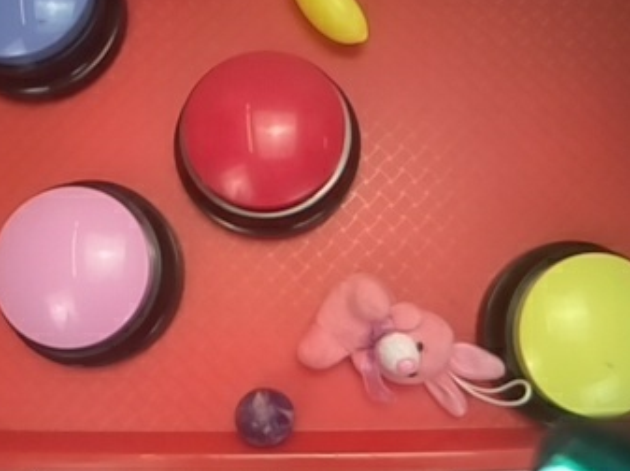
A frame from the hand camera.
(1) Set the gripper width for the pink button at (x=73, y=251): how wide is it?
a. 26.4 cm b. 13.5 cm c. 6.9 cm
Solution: c
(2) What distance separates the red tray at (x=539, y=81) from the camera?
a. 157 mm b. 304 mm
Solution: b
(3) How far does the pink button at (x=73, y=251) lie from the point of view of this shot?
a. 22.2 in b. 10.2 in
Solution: b
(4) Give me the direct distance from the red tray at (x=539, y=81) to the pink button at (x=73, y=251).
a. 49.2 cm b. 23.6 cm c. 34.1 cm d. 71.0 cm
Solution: b
